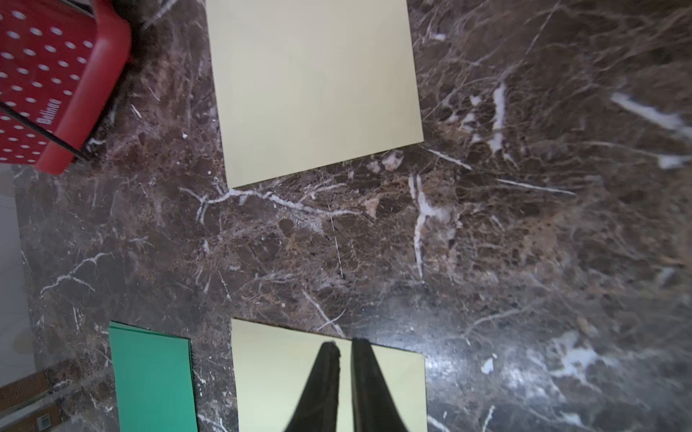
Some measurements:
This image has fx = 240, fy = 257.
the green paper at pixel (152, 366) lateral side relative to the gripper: left
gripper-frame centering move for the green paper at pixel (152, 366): left 260 millimetres, then down 228 millimetres
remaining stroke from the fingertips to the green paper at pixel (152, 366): 141 millimetres
